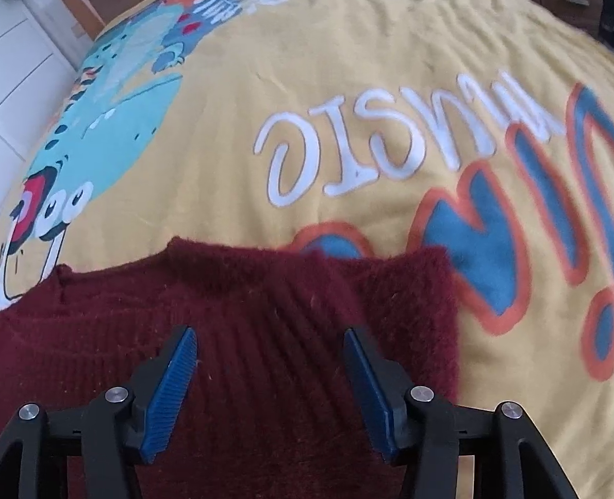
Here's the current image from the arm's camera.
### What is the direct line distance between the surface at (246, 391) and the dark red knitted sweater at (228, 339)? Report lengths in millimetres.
32mm

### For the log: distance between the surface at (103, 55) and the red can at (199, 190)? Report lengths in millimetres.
not in view

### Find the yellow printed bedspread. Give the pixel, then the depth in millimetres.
(382, 76), 284mm

